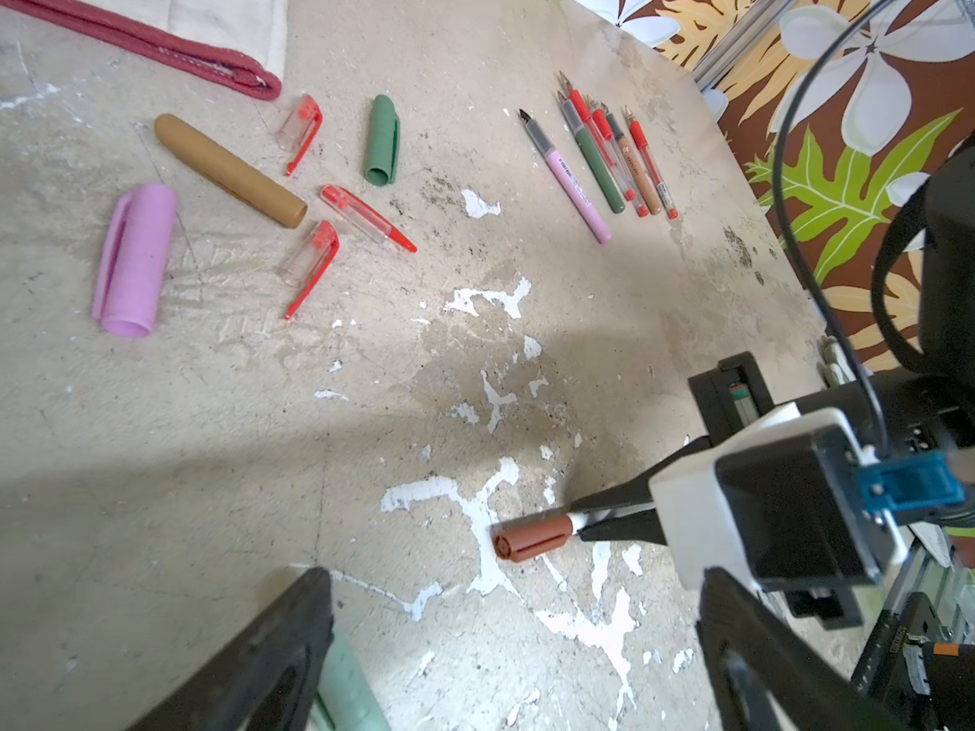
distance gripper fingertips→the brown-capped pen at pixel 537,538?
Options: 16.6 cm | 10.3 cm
10.3 cm

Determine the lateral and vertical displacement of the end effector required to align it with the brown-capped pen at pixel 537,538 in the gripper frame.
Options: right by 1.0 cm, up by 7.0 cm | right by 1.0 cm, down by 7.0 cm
right by 1.0 cm, down by 7.0 cm

